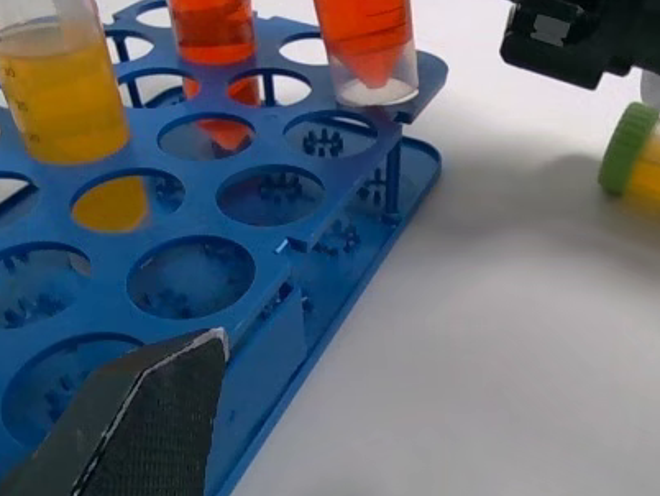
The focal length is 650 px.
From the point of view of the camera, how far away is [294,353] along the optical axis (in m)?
0.171

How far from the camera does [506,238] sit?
0.224m

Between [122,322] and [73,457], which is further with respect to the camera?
[122,322]

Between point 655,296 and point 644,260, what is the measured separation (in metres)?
0.018

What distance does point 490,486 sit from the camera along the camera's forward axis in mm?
151

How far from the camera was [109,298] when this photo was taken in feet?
0.480

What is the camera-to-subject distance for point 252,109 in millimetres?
214

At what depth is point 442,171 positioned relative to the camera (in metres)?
0.257

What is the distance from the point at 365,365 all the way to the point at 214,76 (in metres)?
0.116

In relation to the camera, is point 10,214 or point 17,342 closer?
point 17,342

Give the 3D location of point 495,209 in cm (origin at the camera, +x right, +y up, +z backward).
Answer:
(6.1, 1.4, -23.7)

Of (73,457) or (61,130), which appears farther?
(61,130)

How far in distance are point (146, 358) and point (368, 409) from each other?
0.099m

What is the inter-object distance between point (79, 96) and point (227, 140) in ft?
0.160

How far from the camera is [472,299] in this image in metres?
0.202

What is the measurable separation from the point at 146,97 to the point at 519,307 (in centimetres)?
15.2

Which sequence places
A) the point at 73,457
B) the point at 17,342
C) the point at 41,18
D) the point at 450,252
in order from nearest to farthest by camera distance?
the point at 73,457
the point at 17,342
the point at 41,18
the point at 450,252

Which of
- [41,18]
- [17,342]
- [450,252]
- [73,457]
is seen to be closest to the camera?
[73,457]

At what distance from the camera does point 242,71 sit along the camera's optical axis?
23.5 cm

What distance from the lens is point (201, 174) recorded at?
184mm

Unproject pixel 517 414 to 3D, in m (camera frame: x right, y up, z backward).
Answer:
(0.050, -0.044, -0.167)

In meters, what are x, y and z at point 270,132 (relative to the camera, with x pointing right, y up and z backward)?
(-0.018, 0.035, -0.202)

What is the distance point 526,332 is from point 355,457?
0.066 metres
